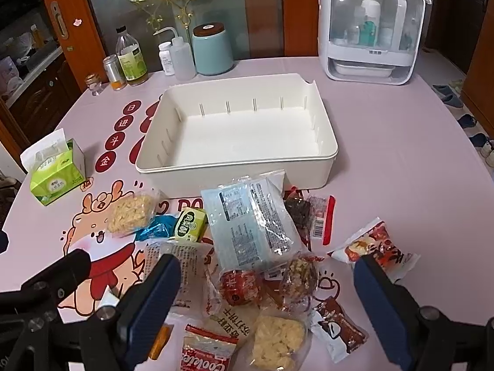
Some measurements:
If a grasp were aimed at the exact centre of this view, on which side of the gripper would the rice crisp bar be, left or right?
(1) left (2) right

(1) left

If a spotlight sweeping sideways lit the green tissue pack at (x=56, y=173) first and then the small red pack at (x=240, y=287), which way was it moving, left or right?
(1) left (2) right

(2) right

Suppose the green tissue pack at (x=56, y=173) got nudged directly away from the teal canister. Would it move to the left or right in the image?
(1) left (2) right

(1) left

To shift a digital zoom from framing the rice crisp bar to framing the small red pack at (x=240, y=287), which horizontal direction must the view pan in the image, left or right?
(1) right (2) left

(1) right

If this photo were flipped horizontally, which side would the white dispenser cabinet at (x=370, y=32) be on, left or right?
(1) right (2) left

(2) left

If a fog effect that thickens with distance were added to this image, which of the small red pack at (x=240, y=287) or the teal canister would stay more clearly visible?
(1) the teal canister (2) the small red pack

(2) the small red pack

